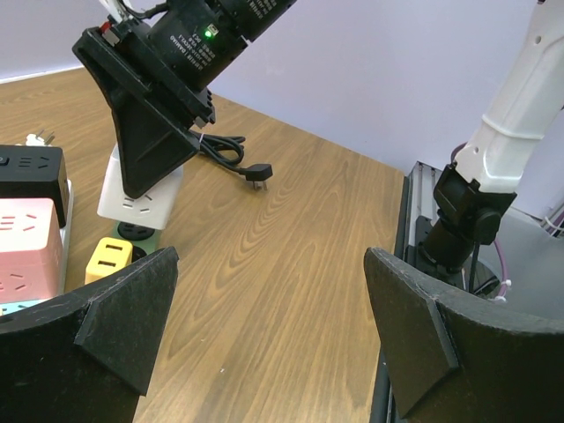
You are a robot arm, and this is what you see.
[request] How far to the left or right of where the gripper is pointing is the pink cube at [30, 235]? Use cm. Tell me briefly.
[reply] Best guess: 18.2 cm left.
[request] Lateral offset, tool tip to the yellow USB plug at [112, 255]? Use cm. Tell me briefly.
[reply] Roughly 12.9 cm left.
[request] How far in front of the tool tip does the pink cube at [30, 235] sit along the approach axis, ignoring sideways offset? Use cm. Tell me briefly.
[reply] Roughly 6.7 cm ahead of the tips.
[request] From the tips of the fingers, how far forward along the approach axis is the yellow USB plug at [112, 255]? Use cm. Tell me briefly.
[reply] 6.5 cm more.
